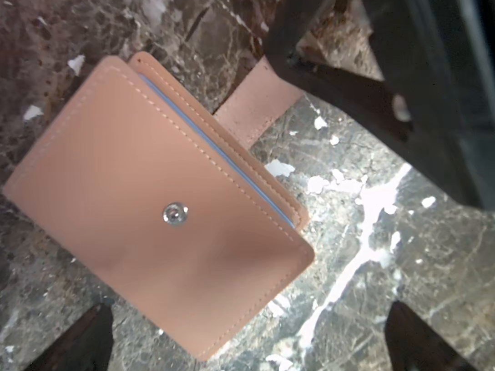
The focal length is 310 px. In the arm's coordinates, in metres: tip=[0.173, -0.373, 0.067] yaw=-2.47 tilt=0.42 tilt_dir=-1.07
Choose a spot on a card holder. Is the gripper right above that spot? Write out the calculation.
Card holder: pixel (143, 188)
Going straight down, the gripper lands at: (242, 276)
Gap right in the picture: about -0.037 m
Gap up in the picture: about 0.035 m
Picture right, in the arm's axes = (cos(yaw), sin(yaw)) = (cos(-2.47), sin(-2.47)) = (-0.783, -0.622)
Picture up, in the arm's axes = (-sin(yaw), cos(yaw)) = (0.622, -0.783)
Move = gap right * picture right + gap up * picture up = -0.037 * (-0.783, -0.622) + 0.035 * (0.622, -0.783) = (0.051, -0.004) m
New position = tip + move = (0.173, -0.373) + (0.051, -0.004) = (0.224, -0.377) m
Length of the move = sqrt(0.051^2 + (-0.004)^2) = 0.051 m
Lined up (within 0.02 m)? 0.051 >= 0.02, so no
